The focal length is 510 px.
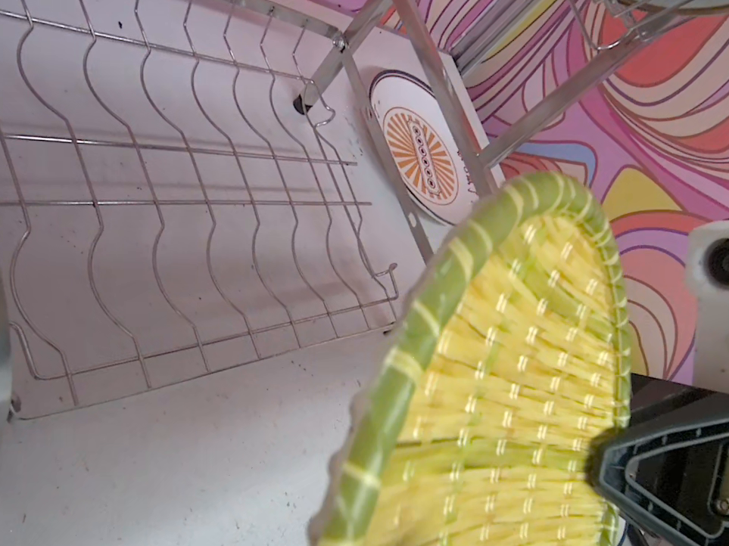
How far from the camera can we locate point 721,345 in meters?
0.22

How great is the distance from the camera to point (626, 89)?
28.10 inches

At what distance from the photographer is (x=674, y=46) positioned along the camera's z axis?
0.67 m

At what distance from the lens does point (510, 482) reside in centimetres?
13.8

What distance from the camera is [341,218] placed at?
0.49 metres

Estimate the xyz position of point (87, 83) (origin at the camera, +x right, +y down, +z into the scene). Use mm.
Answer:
(-190, -119, 382)

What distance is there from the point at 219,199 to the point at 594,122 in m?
0.58

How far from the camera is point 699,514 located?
19.1 cm

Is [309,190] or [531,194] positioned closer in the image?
[531,194]

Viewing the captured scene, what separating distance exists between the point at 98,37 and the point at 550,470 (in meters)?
0.42

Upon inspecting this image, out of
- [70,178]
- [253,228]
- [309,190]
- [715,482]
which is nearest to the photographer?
[715,482]

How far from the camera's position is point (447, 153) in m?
0.68

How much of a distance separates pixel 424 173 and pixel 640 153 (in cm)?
32.4

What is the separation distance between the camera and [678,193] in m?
0.67

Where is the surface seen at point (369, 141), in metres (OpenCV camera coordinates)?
(0.008, -0.132, 0.581)

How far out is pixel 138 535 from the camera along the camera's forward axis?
0.27m

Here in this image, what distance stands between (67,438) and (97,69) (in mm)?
247

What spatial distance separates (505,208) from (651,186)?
709 millimetres

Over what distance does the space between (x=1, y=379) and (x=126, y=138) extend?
9.83 inches

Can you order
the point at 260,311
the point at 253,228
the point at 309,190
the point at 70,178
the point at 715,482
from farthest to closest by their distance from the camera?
the point at 309,190
the point at 253,228
the point at 260,311
the point at 70,178
the point at 715,482

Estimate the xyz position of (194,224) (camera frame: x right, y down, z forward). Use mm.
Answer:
(-122, -30, 387)

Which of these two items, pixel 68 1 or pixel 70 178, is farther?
pixel 68 1

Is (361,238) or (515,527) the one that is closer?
(515,527)
